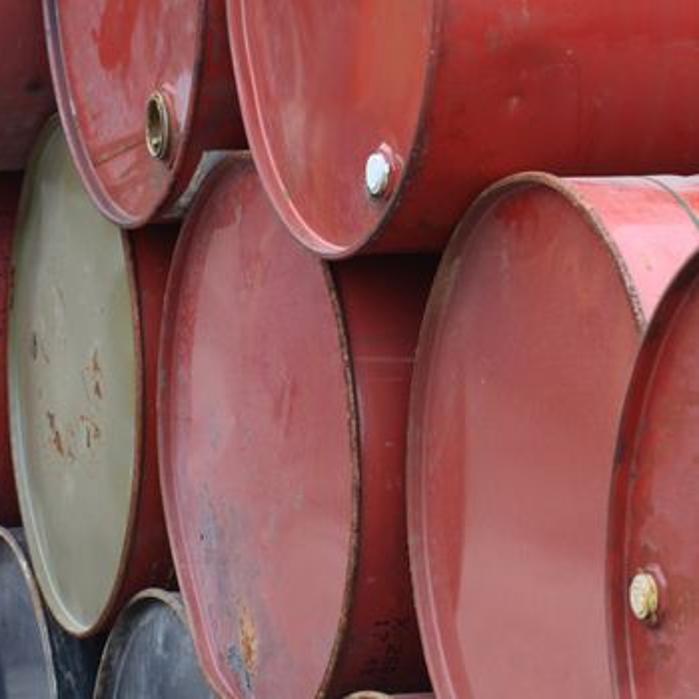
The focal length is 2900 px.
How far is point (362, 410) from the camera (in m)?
2.663
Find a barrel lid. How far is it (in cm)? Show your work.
Position in the image: (72, 390)
Edges: (52, 122), (84, 634)
Apparent size = √((84 − 52)² + (634 − 122)²) = 513 px
Actual size ≈ 57.7 cm
Distance = focal length × actual size / apparent size = 2900 × 57.7 / 513 = 326.2 cm
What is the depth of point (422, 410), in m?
2.598
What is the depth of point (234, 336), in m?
2.890
